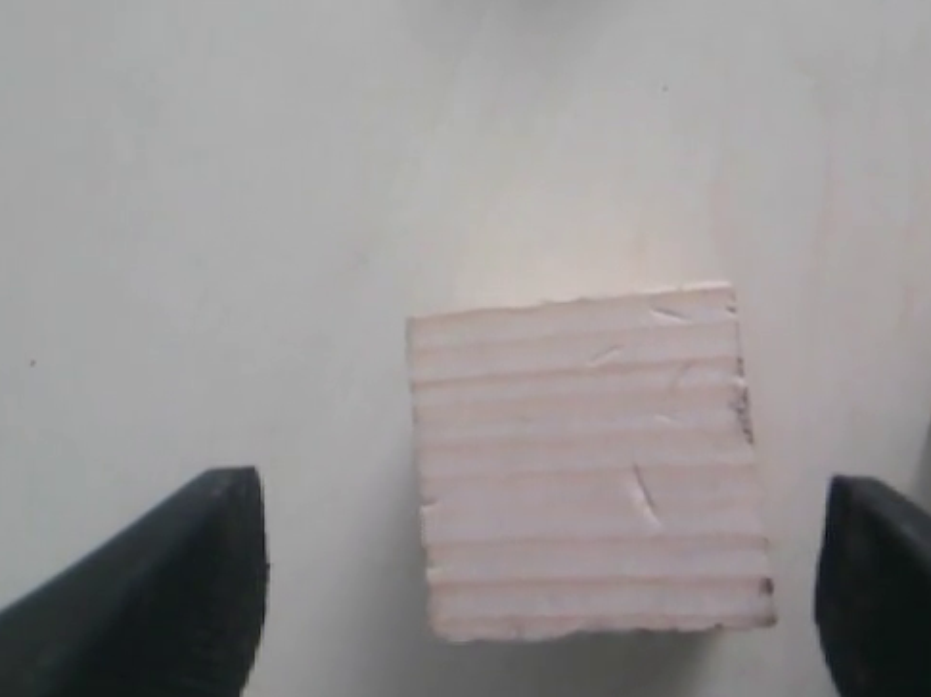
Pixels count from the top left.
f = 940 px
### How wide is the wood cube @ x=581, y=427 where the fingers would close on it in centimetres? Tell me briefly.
Roughly 4.8 cm.

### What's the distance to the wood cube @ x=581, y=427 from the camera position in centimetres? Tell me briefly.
The depth is 13.7 cm.

